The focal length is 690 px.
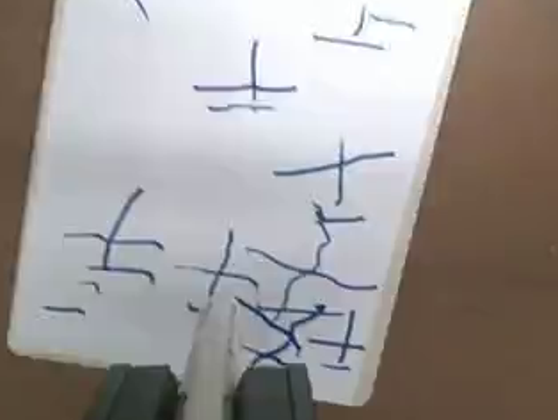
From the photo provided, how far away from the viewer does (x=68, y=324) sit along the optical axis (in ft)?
1.328

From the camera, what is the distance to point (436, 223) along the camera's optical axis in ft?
1.356

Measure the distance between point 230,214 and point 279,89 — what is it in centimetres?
7.7

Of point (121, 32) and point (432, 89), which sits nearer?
point (121, 32)

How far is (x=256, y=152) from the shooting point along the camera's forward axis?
39.1 centimetres

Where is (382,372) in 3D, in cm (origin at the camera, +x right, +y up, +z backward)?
(6.4, -10.1, -43.3)

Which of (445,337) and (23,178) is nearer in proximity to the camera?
(23,178)

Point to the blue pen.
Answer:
[208,363]

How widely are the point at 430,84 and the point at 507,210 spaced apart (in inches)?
3.57

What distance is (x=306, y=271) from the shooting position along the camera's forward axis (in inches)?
16.19

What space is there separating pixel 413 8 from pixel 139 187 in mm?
183

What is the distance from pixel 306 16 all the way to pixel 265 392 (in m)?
0.278

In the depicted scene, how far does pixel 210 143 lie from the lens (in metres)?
0.387

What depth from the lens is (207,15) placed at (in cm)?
37.0

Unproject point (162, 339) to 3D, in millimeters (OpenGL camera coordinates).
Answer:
(-70, -77, -413)

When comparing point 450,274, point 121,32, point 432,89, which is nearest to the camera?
point 121,32

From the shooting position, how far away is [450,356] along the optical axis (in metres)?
0.436

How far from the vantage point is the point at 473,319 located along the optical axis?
43.1 cm
